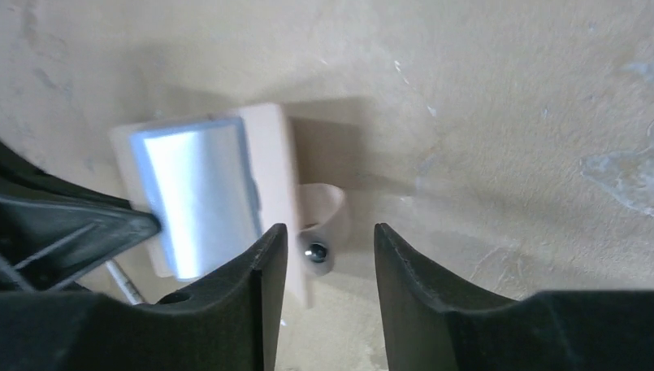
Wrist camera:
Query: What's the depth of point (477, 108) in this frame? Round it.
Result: Approximately 15 cm
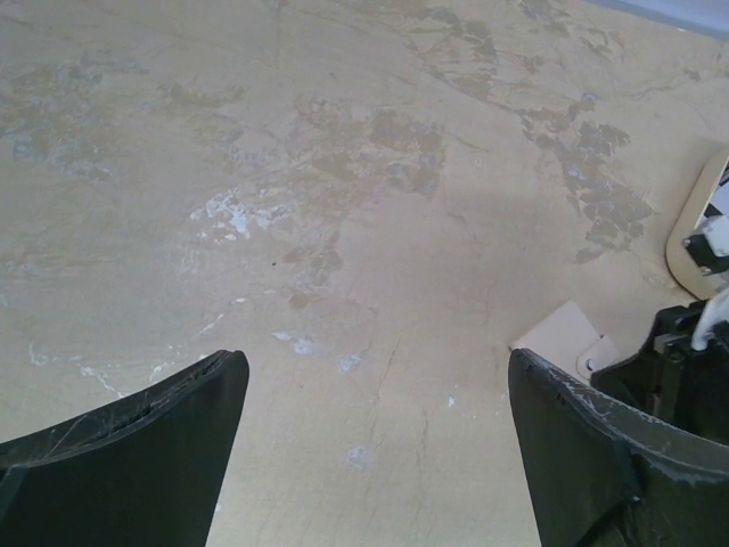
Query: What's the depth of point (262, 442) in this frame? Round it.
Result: Approximately 35 cm
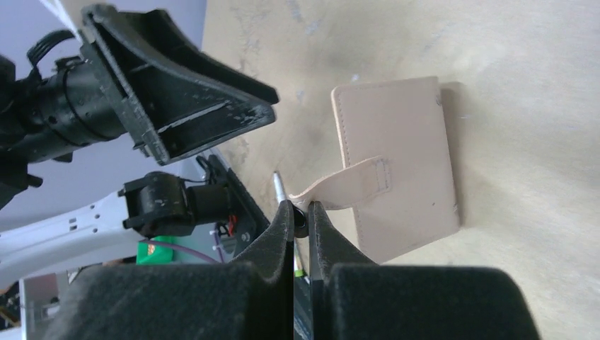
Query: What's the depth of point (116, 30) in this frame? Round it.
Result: Approximately 17 cm
